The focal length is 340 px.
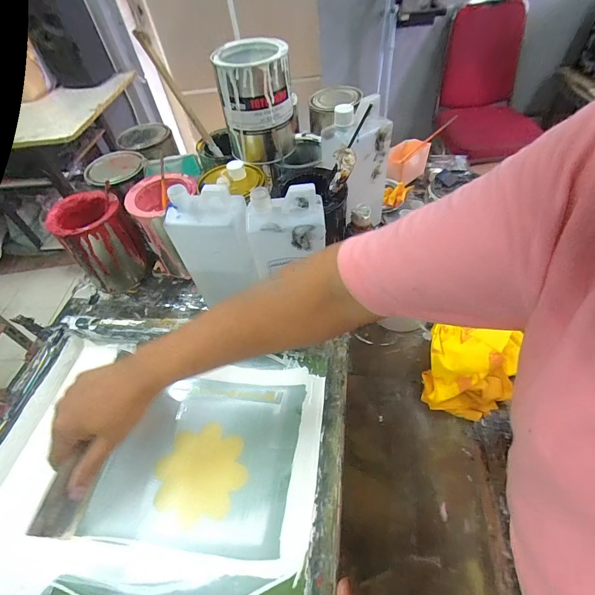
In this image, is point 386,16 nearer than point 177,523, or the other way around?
point 177,523

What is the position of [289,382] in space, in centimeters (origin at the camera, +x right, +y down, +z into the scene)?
(-1.2, 11.9, 46.8)

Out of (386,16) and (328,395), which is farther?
(386,16)

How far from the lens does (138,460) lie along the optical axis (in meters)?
0.417

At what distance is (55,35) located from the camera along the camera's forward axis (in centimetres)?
133.5

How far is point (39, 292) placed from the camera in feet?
5.628

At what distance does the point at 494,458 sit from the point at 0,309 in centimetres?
217.5

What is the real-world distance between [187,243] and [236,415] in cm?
23.3

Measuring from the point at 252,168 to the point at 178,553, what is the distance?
1.663 ft

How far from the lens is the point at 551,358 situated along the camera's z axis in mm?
217

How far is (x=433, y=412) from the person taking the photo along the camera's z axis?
42.9 cm

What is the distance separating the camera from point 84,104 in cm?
144.6

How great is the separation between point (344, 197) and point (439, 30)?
199.0cm

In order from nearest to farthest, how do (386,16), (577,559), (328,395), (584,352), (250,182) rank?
(584,352), (577,559), (328,395), (250,182), (386,16)

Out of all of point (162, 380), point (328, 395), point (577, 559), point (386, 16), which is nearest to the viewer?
point (577, 559)

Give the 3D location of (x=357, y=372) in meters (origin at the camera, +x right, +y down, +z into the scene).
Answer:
(0.085, 0.107, 0.477)

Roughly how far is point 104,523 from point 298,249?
0.391 metres

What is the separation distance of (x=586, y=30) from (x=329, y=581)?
2421mm

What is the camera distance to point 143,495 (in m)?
0.395

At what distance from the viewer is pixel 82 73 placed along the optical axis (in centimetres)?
147.2

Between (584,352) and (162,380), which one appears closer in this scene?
(584,352)

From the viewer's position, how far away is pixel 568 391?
212 millimetres

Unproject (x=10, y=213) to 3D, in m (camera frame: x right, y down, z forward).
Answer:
(-1.373, -0.402, 1.602)
